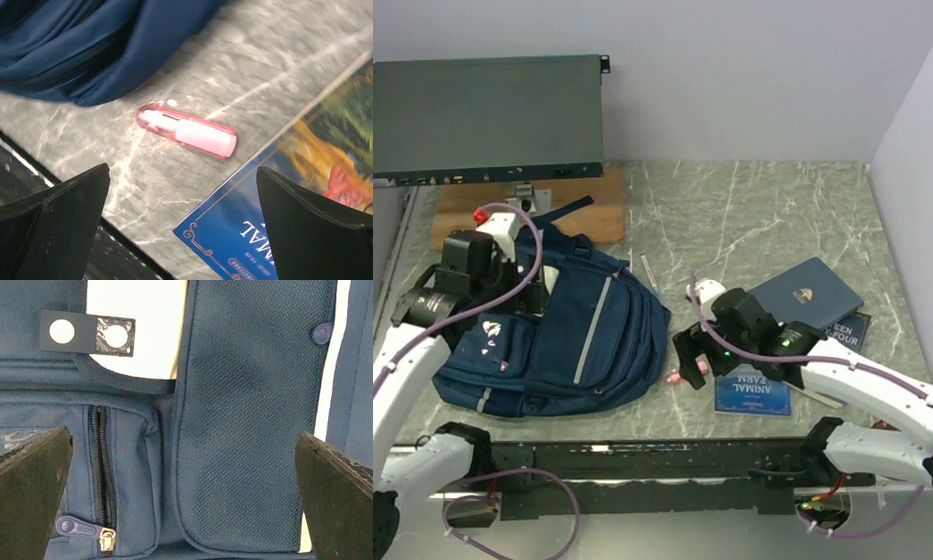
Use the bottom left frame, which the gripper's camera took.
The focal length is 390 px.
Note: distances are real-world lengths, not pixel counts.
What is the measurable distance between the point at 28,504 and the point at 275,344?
19.3cm

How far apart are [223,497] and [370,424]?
0.118 m

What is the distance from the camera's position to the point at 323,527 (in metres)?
0.117

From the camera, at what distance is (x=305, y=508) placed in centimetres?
13.6

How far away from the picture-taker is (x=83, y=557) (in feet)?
0.911

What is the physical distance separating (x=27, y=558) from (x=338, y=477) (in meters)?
0.092

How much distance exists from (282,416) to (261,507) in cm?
6.7

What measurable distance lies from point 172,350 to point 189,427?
0.173 feet

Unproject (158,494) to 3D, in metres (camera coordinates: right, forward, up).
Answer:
(-0.019, 0.276, -0.051)

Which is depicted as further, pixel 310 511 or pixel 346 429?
pixel 346 429

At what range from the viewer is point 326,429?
27.1 cm

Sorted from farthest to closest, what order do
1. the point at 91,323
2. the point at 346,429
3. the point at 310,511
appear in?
1. the point at 346,429
2. the point at 91,323
3. the point at 310,511

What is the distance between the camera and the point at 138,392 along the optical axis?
0.266 m

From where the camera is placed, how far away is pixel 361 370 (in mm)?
269

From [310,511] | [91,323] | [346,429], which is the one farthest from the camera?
[346,429]

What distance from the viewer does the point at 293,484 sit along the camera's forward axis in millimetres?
279

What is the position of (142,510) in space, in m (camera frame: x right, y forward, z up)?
(-0.029, 0.273, -0.062)

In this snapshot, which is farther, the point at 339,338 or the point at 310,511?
the point at 339,338

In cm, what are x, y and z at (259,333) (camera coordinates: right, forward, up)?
(5.0, 25.7, 5.8)

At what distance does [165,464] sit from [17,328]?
13.1 centimetres

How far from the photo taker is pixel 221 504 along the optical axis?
276 mm

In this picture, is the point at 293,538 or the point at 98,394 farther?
the point at 293,538

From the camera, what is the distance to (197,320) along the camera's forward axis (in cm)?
25.1
